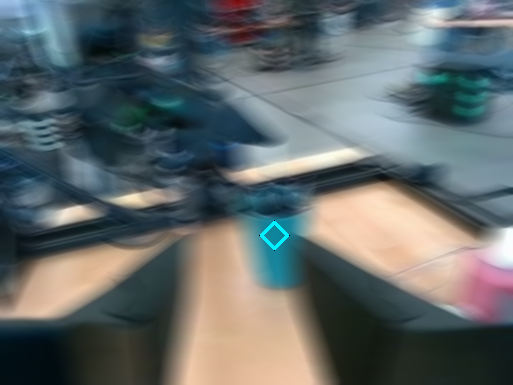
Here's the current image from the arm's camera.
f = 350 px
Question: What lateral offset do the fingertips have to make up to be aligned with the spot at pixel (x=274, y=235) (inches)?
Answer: 2.5 right

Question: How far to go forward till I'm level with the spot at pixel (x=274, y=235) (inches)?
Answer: 11.0

